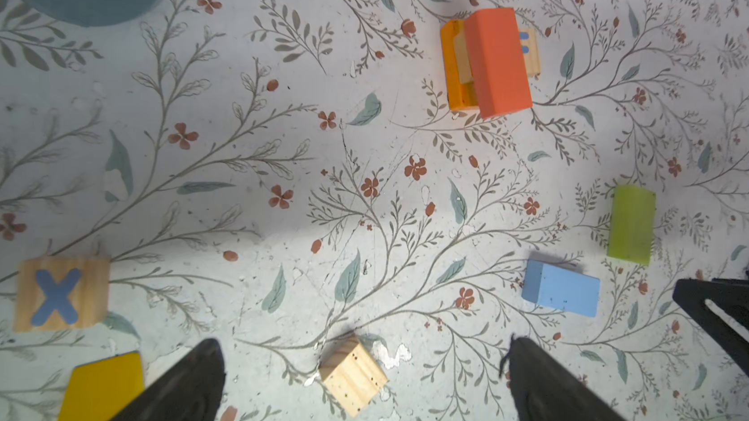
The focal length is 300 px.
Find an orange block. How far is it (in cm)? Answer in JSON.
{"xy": [492, 33], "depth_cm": 18.5}
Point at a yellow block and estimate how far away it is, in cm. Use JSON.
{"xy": [462, 91], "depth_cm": 21.3}
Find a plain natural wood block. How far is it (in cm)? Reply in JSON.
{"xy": [351, 374], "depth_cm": 18.1}
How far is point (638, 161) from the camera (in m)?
0.284
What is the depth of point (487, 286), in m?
0.229
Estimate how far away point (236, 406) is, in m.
0.176
